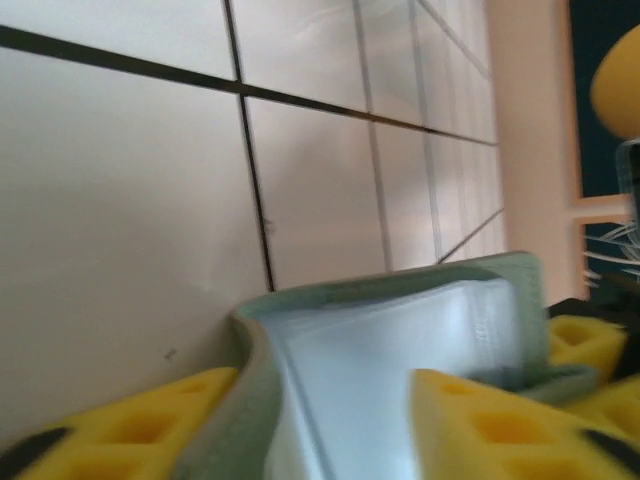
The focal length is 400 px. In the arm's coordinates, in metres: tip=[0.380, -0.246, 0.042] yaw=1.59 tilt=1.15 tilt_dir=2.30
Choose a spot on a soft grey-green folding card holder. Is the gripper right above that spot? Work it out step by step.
Soft grey-green folding card holder: at (314, 409)
Going straight down, the gripper lands at: (285, 382)
Gap right in the picture ≈ 0.016 m
Gap up in the picture ≈ -0.009 m
Picture right, in the arm's axes = (cos(yaw), sin(yaw)) = (cos(1.59), sin(1.59)) = (-0.019, 1.000)
Picture up, in the arm's axes = (-sin(yaw), cos(yaw)) = (-1.000, -0.019)
Move = gap right × picture right + gap up × picture up = 0.016 × (-0.019, 1.000) + (-0.009) × (-1.000, -0.019) = (0.009, 0.016) m
Goal = tip + move = (0.380, -0.246) + (0.009, 0.016) = (0.389, -0.230) m
Length of the move = √(0.009² + 0.016²) = 0.018 m
Lined up (within 0.02 m)? 0.018 < 0.02, so yes
